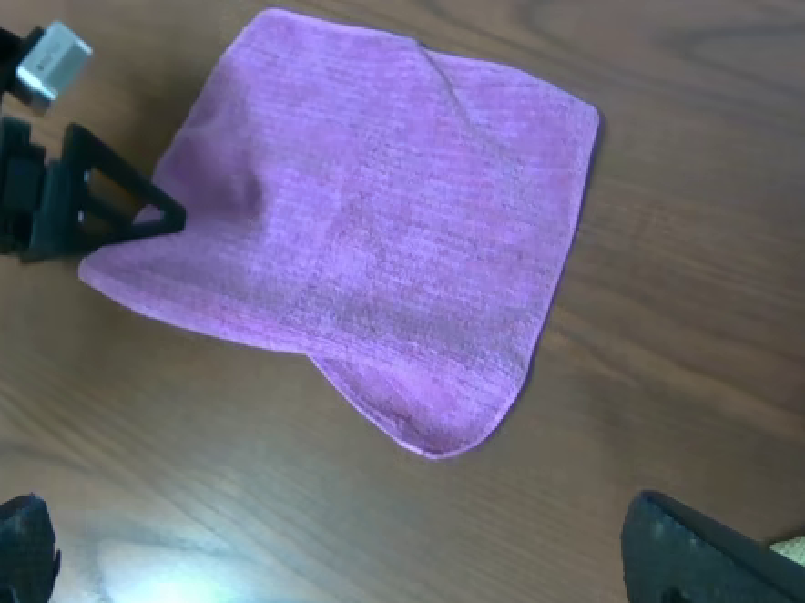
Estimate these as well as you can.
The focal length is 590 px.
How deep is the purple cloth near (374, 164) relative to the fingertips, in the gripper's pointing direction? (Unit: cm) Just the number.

34.8

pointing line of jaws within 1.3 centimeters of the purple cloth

No

